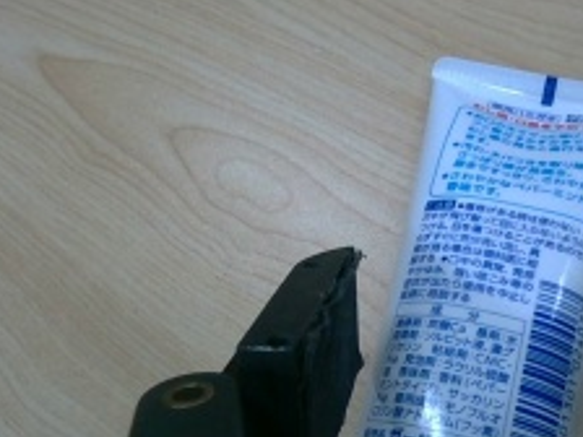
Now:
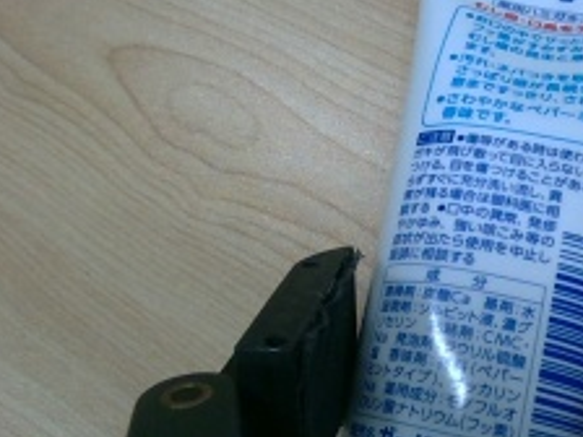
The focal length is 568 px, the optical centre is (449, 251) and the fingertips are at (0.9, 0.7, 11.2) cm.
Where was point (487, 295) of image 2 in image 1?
[479, 326]
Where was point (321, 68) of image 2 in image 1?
[346, 150]
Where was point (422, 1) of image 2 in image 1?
[432, 101]
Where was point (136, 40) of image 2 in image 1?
[194, 122]
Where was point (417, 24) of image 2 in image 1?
[427, 118]
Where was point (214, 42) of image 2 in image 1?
[258, 127]
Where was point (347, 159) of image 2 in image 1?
[364, 224]
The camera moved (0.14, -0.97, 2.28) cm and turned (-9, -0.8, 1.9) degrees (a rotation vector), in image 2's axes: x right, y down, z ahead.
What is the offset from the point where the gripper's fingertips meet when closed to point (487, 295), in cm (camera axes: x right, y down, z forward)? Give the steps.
Same point in image 1: (479, 326)
Lens distortion: small
With the camera's turn undone = (479, 326) rotated by (9, 0.8, -1.9) degrees = (488, 235)
Shift in y = 235 − 295 = -60 px
Pixels from centre = 235 − 251 = -16 px
Depth = (focal length × move down − pixels from centre × move ahead) ÷ shift = (568 × (-0.97) − (-16) × 2.28) ÷ (-60) = (-550.96 − (-36.48)) ÷ (-60) = -514.48 ÷ (-60) = 8.6 cm
Right of the camera = (x − centre x) × depth ÷ focal length = (487 − 449) × 8.6 ÷ 568 = 0.6 cm
Down from the camera = (y − centre y) × depth ÷ focal length = (295 − 251) × 8.6 ÷ 568 = 0.7 cm
From the fingertips = (right, down, depth) − fingertips = (0.6, 0.7, 8.6) − (0.9, 0.7, 11.2) = (-0.3, 0.0, -2.6) cm
Between the fingers? maybe
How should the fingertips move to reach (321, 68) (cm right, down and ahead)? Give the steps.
Same point in image 1: (346, 150)
Lens distortion: small
With the camera's turn undone = (346, 150) rotated by (9, 0.8, -1.9) degrees = (345, 58)
Shift in x = 345 − 321 = 24 px
Pixels from centre = 345 − 449 = -104 px
Depth = (focal length × move right − pixels from centre × move ahead) ÷ shift = (568 × 0.14 − (-104) × 2.28) ÷ 24 = (79.52 − (-237.12)) ÷ 24 = 316.64 ÷ 24 = 13.2 cm
Right of the camera = (x − centre x) × depth ÷ focal length = (321 − 449) × 13.2 ÷ 568 = -3.0 cm
Down from the camera = (y − centre y) × depth ÷ focal length = (68 − 251) × 13.2 ÷ 568 = -4.3 cm
From the fingertips = (right, down, depth) − fingertips = (-3.0, -4.3, 13.2) − (0.9, 0.7, 11.2) = (-3.9, -5.0, 2.0) cm
Between the fingers? no
